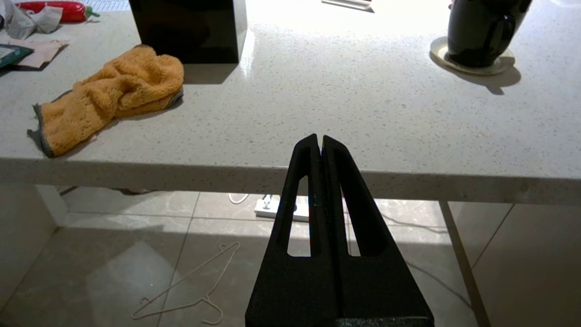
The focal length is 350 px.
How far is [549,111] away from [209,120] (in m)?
0.40

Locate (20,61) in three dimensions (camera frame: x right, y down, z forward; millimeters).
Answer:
(-381, -144, 489)

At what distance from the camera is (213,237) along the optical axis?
134.6 centimetres

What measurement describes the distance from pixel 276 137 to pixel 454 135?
0.19 metres

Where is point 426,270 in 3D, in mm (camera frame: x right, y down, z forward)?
(492, 383, 1252)

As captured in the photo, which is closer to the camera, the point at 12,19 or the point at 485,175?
the point at 485,175

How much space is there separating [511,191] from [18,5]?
0.81m

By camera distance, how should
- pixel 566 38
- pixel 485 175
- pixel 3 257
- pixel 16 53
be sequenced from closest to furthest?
pixel 485 175, pixel 16 53, pixel 566 38, pixel 3 257

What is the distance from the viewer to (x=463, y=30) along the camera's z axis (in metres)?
0.46

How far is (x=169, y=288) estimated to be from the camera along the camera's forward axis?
3.922ft

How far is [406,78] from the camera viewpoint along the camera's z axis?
18.49 inches

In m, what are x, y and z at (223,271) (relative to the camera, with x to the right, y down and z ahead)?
(-0.236, 0.379, 1.243)

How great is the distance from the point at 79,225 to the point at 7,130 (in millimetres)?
1170

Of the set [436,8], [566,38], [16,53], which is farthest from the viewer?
[436,8]

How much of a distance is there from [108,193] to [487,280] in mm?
1489

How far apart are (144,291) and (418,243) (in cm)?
100.8

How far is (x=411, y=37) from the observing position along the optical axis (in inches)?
22.28

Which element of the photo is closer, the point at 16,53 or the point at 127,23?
the point at 16,53

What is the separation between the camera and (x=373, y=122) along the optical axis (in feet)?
1.30

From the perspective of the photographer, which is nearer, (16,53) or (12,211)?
(16,53)

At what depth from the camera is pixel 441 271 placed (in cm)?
124.7

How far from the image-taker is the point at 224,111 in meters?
0.41

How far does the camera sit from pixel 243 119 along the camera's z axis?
399 millimetres
